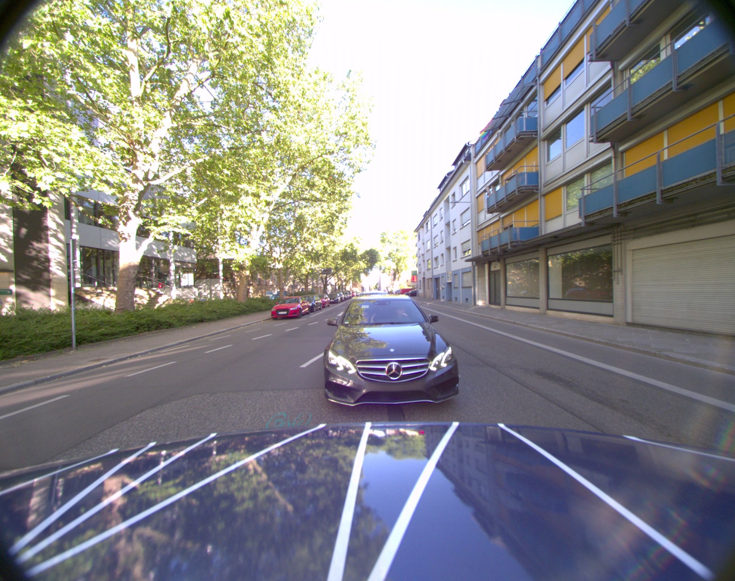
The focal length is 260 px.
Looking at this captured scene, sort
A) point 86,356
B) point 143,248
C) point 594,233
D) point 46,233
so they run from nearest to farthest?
point 86,356 → point 594,233 → point 143,248 → point 46,233

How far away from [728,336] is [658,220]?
138 inches

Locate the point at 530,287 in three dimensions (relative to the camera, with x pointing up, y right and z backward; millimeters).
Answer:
(390, 10522, -16787)

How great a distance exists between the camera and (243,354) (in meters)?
7.42

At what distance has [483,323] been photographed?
12.6 meters

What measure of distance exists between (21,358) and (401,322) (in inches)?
377

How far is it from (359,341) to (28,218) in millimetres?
19209

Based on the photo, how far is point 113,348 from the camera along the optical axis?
8.38 meters

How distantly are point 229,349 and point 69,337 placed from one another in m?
4.35

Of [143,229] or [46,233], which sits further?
[46,233]

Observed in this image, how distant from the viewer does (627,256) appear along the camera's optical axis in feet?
28.8

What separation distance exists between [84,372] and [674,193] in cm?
1467

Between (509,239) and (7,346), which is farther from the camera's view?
(509,239)

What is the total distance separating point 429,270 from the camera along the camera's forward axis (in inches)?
1516

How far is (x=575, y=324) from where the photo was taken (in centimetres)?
1034

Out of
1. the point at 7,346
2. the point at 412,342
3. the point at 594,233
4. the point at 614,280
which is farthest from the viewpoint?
the point at 594,233

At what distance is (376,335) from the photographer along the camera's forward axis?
13.7 ft

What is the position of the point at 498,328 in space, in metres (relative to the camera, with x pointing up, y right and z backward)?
(-1.49, 5.47, -10.94)

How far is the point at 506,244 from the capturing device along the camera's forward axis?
1376 cm

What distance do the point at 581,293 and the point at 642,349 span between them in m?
12.4

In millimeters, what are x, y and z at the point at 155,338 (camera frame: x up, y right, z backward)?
(-1758, -8344, -10109)

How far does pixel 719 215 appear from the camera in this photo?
643 centimetres

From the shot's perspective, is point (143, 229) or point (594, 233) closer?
point (594, 233)
